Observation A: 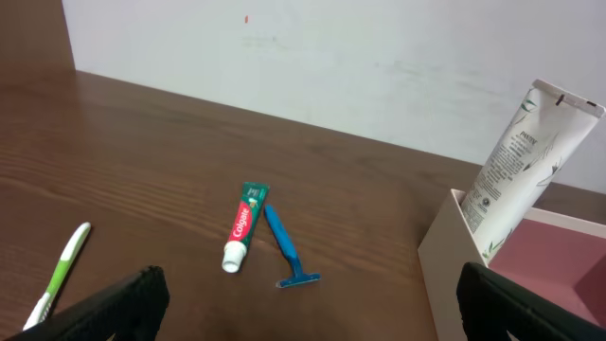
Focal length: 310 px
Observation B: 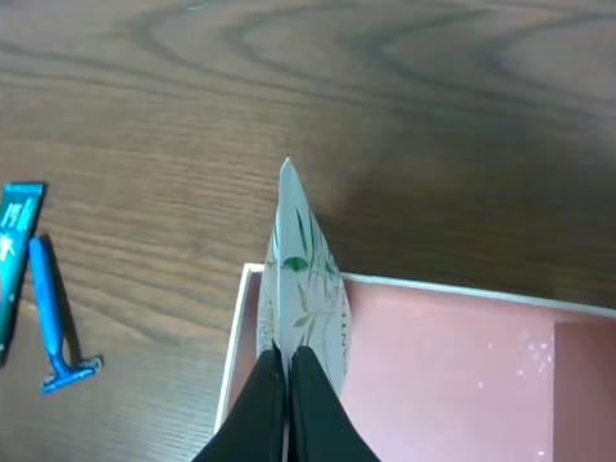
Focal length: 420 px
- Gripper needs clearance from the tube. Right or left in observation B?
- right
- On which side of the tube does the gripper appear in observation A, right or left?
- left
